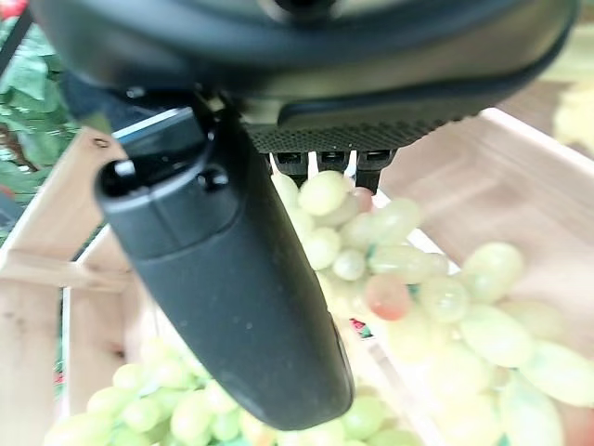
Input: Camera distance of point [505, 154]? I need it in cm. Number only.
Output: 16.4
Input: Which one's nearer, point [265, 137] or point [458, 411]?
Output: point [265, 137]
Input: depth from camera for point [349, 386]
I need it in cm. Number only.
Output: 8.7
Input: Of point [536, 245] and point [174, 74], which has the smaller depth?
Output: point [174, 74]
